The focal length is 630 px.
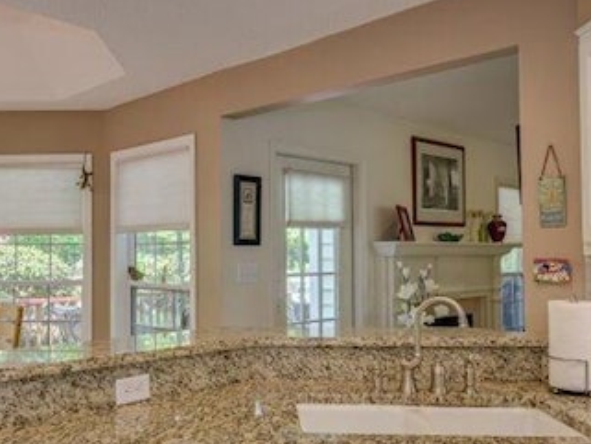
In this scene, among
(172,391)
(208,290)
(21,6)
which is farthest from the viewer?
(208,290)

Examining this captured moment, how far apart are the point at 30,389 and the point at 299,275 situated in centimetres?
275

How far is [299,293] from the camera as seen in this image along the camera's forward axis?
4308mm

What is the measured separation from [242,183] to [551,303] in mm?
2066

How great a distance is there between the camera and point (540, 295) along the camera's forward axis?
246cm

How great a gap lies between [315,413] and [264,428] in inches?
14.7

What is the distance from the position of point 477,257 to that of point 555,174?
3425 mm

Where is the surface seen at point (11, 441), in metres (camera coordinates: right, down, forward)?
(-0.72, 0.55, 1.51)

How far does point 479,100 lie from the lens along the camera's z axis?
4817mm

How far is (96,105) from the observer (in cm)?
444

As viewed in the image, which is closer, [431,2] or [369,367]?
[369,367]

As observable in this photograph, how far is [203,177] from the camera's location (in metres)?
3.82

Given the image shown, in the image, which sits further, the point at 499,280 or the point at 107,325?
the point at 499,280

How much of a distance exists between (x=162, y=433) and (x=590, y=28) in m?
1.93

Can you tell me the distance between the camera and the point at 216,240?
3722 millimetres

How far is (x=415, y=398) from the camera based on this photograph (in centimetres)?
216

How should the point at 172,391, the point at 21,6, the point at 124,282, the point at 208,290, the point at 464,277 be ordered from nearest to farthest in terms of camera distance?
the point at 172,391 → the point at 21,6 → the point at 208,290 → the point at 124,282 → the point at 464,277

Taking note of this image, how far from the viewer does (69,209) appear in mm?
4536

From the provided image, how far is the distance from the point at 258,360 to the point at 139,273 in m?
2.26

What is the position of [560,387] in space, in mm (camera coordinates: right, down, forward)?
(865, 551, 2172)

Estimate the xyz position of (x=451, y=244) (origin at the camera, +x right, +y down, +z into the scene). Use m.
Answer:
(1.26, 0.19, 5.35)

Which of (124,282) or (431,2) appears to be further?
(124,282)

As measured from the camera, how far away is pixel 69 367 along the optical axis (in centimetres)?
177
